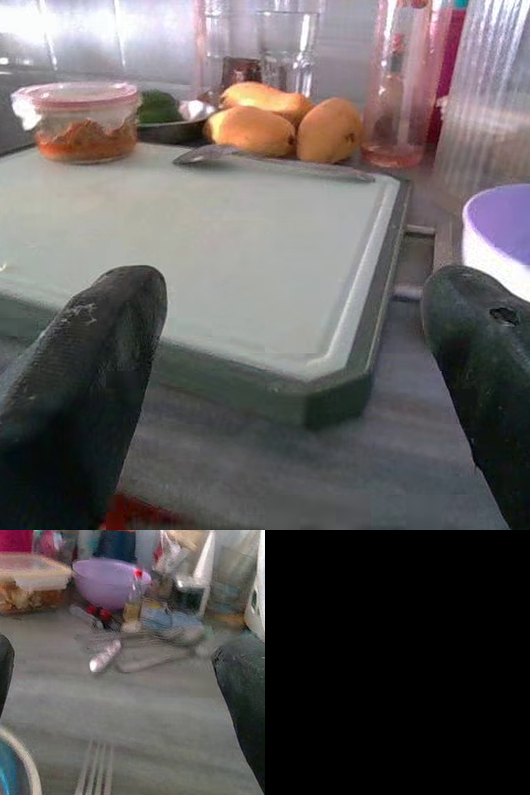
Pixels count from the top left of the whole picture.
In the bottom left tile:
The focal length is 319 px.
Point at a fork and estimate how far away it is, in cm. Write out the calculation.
Position in the image: (93, 784)
Edge pixels: (77, 781), (111, 783)
Size in the image = √((111 − 77)² + (783 − 781)²) = 34 px
Real size ≈ 2.3 cm
Depth = focal length × real size ÷ size in the image = 319 × 2.3 ÷ 34 = 21.6 cm
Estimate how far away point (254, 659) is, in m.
0.080
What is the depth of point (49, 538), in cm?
65.6
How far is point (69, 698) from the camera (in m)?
0.301
